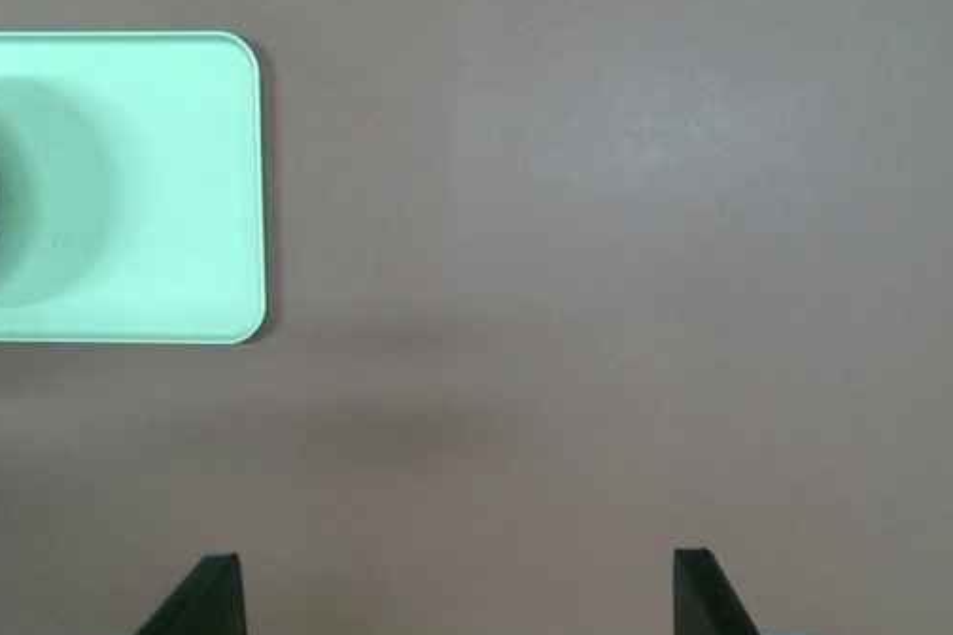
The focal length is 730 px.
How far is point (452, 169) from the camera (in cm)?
62.5
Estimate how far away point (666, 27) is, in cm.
60.5
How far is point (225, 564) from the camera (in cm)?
14.2
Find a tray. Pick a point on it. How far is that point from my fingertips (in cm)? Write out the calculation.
Where the fingertips would meet: at (459, 562), depth: about 16.4 cm
Tray: at (121, 133), depth: about 62.8 cm
Ahead = object depth - fingertip depth = 62.8 - 16.4 = 46.4 cm
Right of the fingertips: about -32.2 cm
Down from the fingertips: about -20.0 cm
Straight-line distance = sqrt(ahead^2 + right^2 + down^2) = sqrt(46.4^2 + (-32.2)^2 + (-20.0)^2) = 59.9 cm
